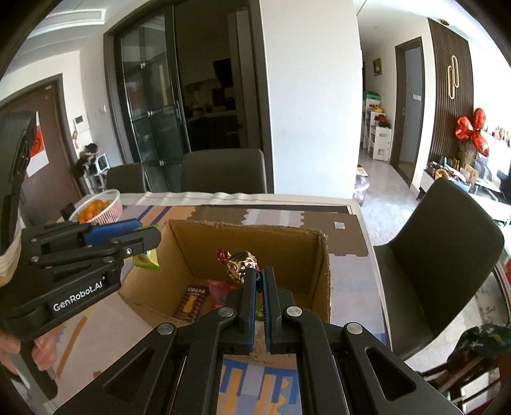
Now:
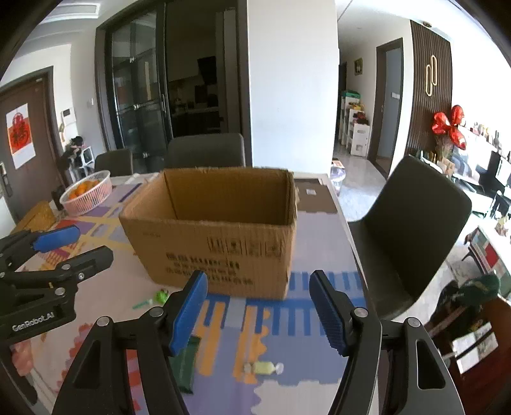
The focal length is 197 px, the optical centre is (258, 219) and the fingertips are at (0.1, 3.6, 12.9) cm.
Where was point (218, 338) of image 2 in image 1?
[235, 404]
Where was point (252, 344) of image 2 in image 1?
[268, 412]
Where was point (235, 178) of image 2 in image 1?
[255, 237]
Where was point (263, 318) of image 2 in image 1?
[281, 387]
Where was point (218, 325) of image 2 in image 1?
[234, 392]
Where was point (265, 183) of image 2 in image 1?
[291, 244]
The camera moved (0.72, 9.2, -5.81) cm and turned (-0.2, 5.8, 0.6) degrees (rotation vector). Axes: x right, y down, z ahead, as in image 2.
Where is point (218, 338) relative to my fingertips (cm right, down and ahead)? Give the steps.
Match in image 1: (235, 404)
Lens distortion: too large to triangulate
Depth ≈ 23.6 cm
Right of the camera ≈ -5.6 cm
Down from the camera ≈ 16.6 cm
Offset = (right, down, depth) − fingertips = (-5.6, 16.6, 23.6) − (0.1, 3.6, 12.9) = (-5.7, 13.0, 10.7) cm
Would the fingertips close on that exact spot? no
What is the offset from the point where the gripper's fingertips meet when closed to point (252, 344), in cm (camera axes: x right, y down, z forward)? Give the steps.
Match in image 1: (268, 412)
Lens distortion: too large to triangulate
Depth ≈ 22.9 cm
Right of the camera ≈ -0.9 cm
Down from the camera ≈ 16.9 cm
Offset = (right, down, depth) − fingertips = (-0.9, 16.9, 22.9) − (0.1, 3.6, 12.9) = (-1.0, 13.3, 10.0) cm
Would the fingertips close on that exact spot? no
